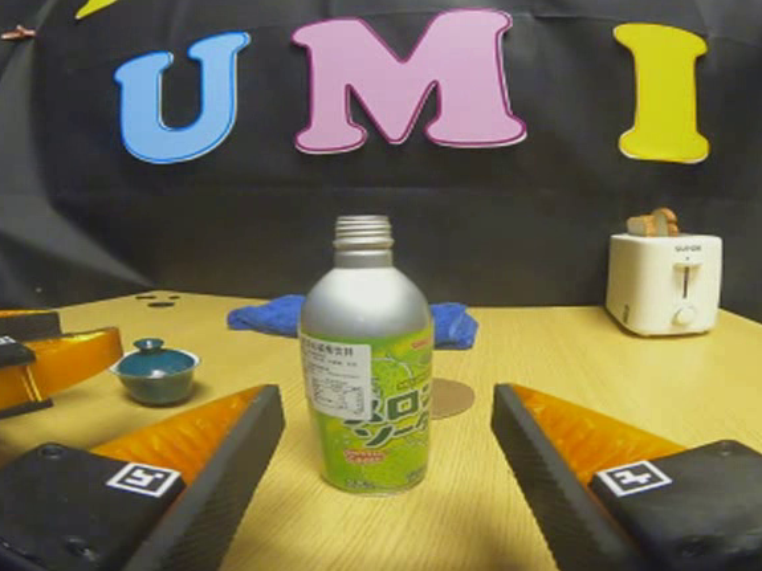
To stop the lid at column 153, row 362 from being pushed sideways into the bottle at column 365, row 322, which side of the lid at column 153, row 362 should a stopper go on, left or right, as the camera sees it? right
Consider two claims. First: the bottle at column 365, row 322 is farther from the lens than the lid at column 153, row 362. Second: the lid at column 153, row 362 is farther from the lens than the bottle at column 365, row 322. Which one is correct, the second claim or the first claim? the second claim
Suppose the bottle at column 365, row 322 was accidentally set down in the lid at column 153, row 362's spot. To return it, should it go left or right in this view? right
